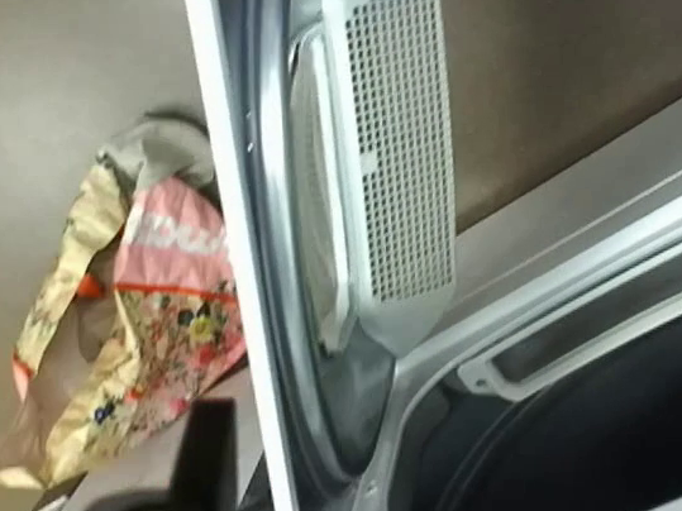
> Depth reading at point (127, 82), in meters? Leave out the unit.
1.44
> Estimate how far from the lens the floral bag @ (175, 340) is. Give it in meters. Leave out the unit.
1.49
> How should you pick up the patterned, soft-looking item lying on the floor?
Pinch a fold of it gently and lift slowly, keeping it clear of the nearby edge so it doesn't snag.
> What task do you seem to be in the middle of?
I seem to be working around an open appliance, perhaps loading or unloading laundry, though the photo doesn't make it certain.
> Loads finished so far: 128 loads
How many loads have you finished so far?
I have finished 128 loads so far.
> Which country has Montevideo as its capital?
Uruguay
> Please report the distance between the lens and point (123, 299). Give it in meters. Leave out the unit.
1.39
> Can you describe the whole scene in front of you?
A pale appliance with an open door or panel fills the middle and right, with a light perforated grille and a dark opening at the lower right. To the left, a floral bag with a pink section lies on a greyish-brown floor.
